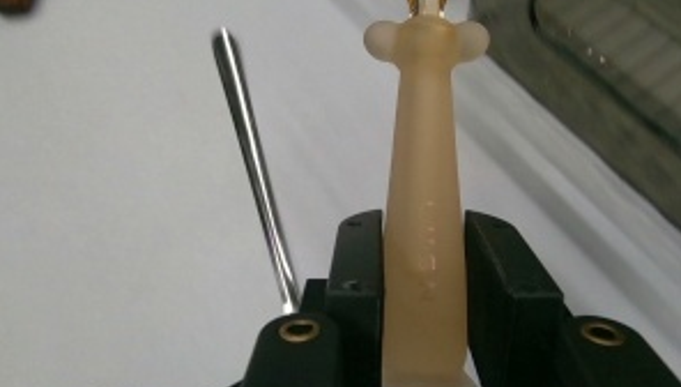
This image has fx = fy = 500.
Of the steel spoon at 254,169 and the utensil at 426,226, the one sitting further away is the steel spoon.
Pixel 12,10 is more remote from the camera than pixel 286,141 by 5.4 centimetres.
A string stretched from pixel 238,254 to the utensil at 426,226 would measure 10.4 centimetres.
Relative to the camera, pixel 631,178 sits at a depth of 16.8 centimetres.
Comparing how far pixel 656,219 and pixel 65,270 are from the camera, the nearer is pixel 656,219.
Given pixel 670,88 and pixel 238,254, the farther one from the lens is pixel 238,254.
